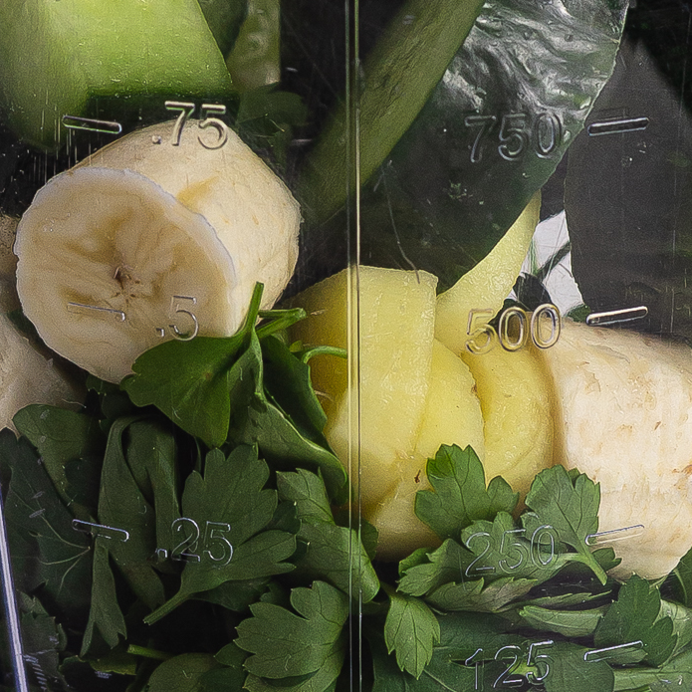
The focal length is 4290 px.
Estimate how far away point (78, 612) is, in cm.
50.8
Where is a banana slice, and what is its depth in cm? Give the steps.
Pixel: (153, 247)
Edges: (26, 306), (283, 183)
Apparent size = √((283 - 26)² + (306 - 183)²) = 285 px
Real size ≈ 3.2 cm
Distance = focal length × real size / apparent size = 4290 × 3.2 / 285 = 48.2 cm
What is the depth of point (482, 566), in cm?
49.3
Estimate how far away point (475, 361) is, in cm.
49.1
